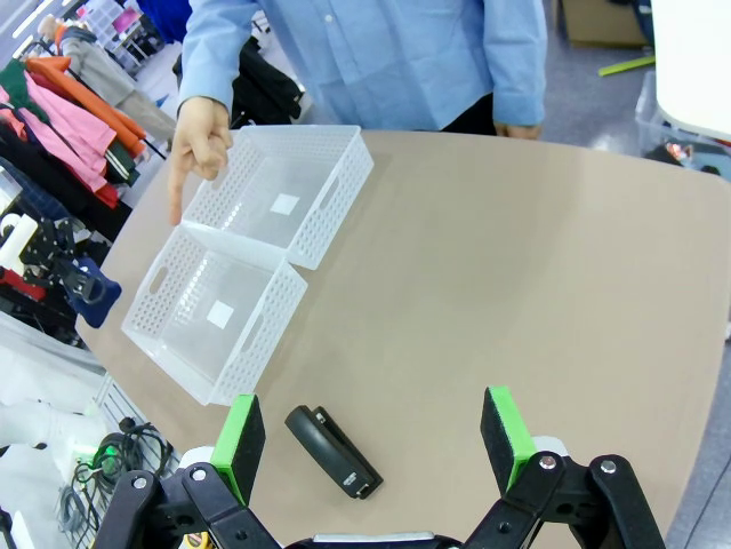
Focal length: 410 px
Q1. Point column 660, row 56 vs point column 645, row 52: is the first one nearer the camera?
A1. yes

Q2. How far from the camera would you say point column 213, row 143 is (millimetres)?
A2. 459 mm

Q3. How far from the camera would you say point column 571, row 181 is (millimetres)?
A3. 456 mm

